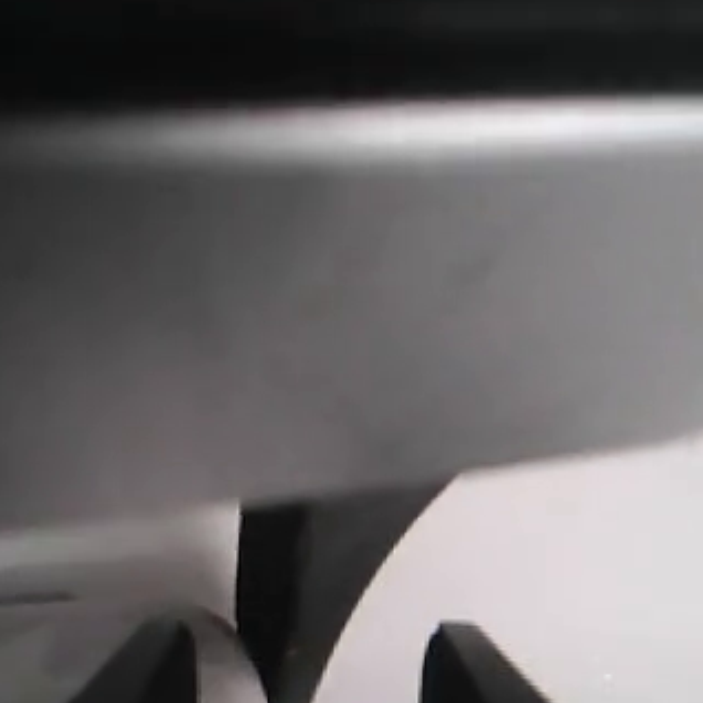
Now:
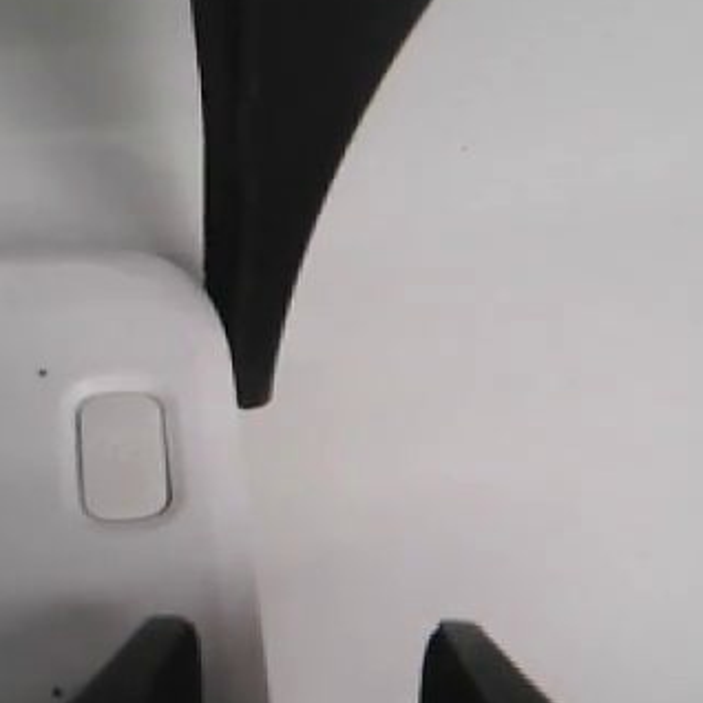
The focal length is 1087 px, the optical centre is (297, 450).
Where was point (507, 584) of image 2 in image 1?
out of view
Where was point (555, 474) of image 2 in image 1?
out of view
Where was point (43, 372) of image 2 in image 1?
out of view
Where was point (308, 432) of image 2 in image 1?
out of view
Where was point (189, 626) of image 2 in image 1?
on the gripper
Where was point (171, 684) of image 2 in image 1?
on the gripper
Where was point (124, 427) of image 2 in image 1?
out of view
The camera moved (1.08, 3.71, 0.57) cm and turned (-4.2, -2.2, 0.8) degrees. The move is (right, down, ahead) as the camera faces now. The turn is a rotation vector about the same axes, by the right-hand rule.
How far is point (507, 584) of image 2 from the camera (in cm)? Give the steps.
Same point in image 1: out of view, so can't triangulate
Estimated depth ~ 16.7 cm
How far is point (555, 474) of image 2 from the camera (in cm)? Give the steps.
Same point in image 1: out of view, so can't triangulate
Estimated depth ~ 17.5 cm
